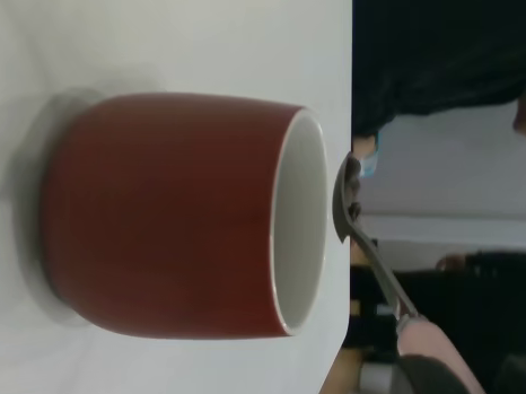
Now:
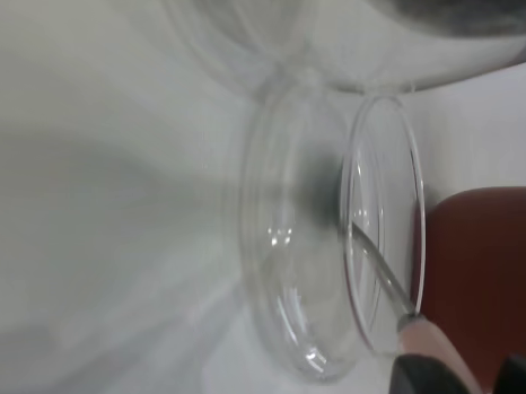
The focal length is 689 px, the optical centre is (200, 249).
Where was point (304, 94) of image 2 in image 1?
out of view
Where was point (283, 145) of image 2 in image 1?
out of view
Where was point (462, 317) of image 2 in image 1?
[81, 284]
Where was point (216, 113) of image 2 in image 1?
out of view
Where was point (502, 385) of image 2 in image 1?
on the gripper
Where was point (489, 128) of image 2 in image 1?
out of view
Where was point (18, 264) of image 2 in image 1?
out of view
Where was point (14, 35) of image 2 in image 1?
out of view
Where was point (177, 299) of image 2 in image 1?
out of view
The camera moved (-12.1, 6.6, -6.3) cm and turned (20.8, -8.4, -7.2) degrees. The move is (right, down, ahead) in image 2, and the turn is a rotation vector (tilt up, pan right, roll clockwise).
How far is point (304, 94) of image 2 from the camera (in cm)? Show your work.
Match in image 1: out of view, so can't triangulate
Depth ≈ 20.5 cm
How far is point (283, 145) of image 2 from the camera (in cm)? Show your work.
Match in image 1: out of view, so can't triangulate
Depth ≈ 19.3 cm
